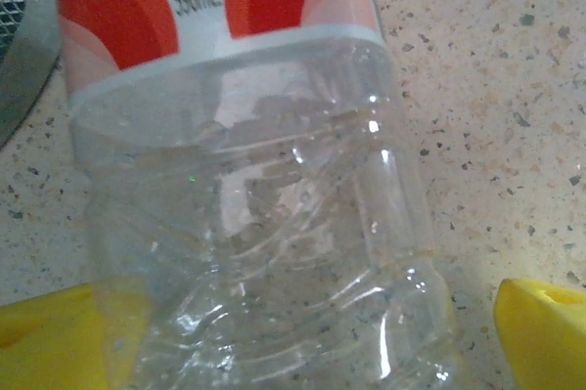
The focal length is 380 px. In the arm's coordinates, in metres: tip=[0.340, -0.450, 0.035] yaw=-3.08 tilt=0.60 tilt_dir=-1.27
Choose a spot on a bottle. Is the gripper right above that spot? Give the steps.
Bottle: at (257, 208)
Going straight down, the gripper lands at: (325, 287)
Error right in the picture ≈ -0.018 m
Error up in the picture ≈ 0.021 m
Picture right, in the arm's axes = (cos(yaw), sin(yaw)) = (cos(-3.08), sin(-3.08)) = (-0.998, -0.062)
Picture up, in the arm's axes = (-sin(yaw), cos(yaw)) = (0.062, -0.998)
Move = error right × picture right + error up × picture up = -0.018 × (-0.998, -0.062) + 0.021 × (0.062, -0.998) = (0.019, -0.020) m
New position = tip + move = (0.340, -0.450) + (0.019, -0.020) = (0.359, -0.470) m
Distance to move = √(0.019² + (-0.020)²) = 0.028 m
Lined up (within 0.02 m)? 0.028 ≥ 0.02, so no
